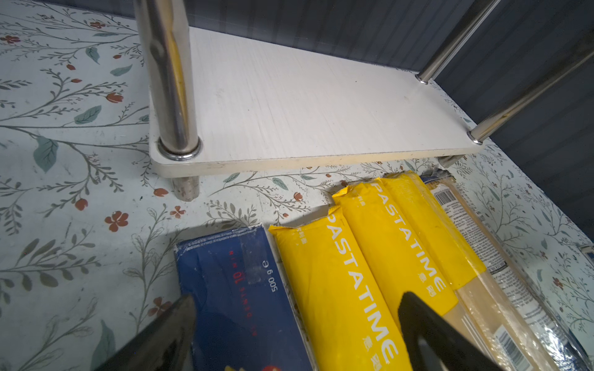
The side of the gripper that the blue box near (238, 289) is on is the left.
Moving straight along its axis, the tool tip reaches the level of the blue box after 41 mm.
